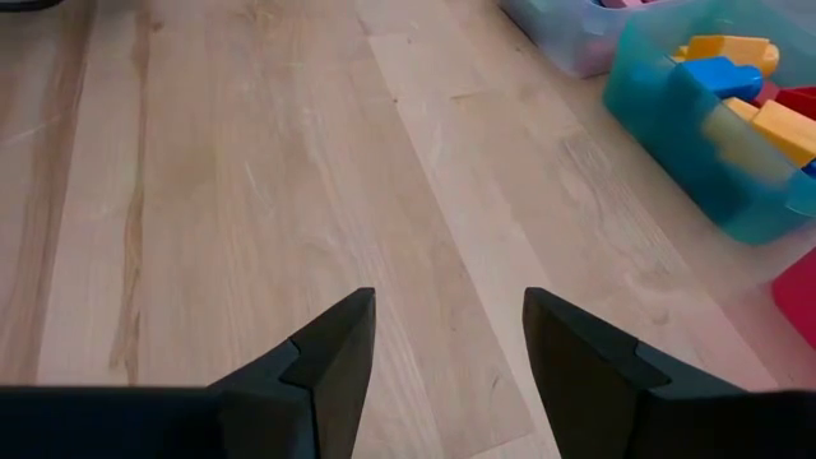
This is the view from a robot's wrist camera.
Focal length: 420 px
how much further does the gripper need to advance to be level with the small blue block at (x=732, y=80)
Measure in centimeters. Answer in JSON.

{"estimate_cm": 19.1}

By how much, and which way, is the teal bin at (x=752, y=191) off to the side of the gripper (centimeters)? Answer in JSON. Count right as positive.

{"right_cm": 20.1}

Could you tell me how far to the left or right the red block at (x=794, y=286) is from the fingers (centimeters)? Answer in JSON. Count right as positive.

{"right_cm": 21.7}

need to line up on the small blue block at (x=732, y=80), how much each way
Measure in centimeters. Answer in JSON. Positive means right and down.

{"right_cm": 20.0, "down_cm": -5.4}

